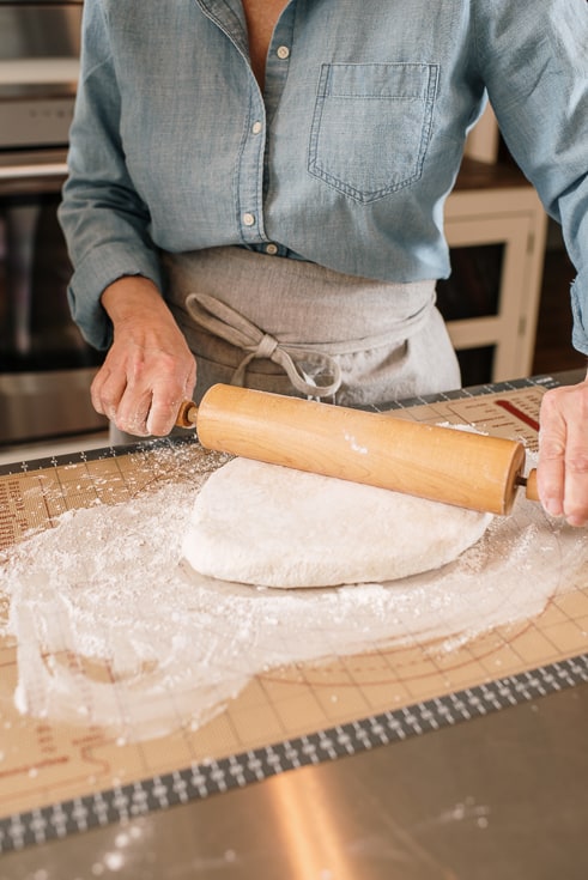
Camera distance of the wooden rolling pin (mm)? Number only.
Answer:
1098
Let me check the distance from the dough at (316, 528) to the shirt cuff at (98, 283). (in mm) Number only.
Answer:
381
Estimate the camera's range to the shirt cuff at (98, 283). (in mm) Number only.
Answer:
1308
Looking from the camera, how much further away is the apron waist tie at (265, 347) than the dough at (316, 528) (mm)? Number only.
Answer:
231
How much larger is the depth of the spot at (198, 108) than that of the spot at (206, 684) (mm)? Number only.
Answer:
303
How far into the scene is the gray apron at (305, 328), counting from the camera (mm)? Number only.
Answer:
1312
